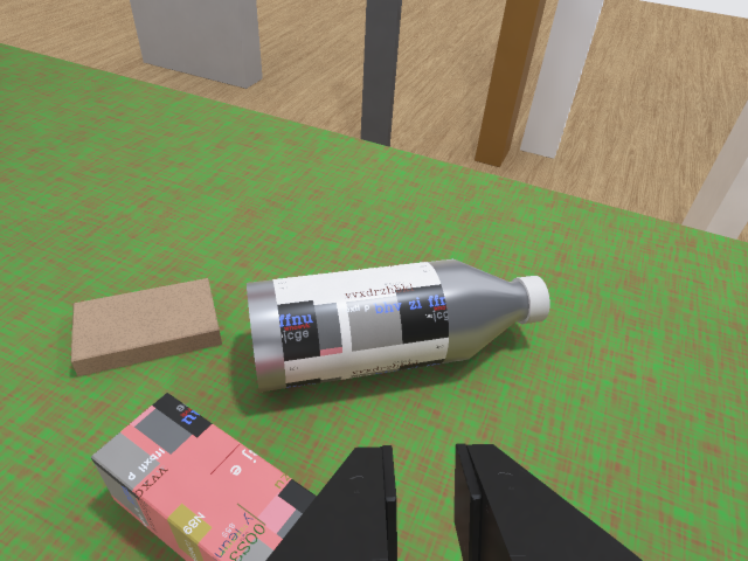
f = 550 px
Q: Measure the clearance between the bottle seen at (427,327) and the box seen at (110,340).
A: 20 mm.
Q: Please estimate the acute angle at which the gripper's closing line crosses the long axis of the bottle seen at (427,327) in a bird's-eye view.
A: 12°.
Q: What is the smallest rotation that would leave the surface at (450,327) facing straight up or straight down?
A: 61°.
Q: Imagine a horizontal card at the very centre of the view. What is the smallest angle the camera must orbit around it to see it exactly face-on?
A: 48°.
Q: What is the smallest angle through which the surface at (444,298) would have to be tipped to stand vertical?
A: 60°.
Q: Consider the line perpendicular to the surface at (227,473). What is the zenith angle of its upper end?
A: 0°.
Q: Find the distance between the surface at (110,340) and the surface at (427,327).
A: 191 mm.
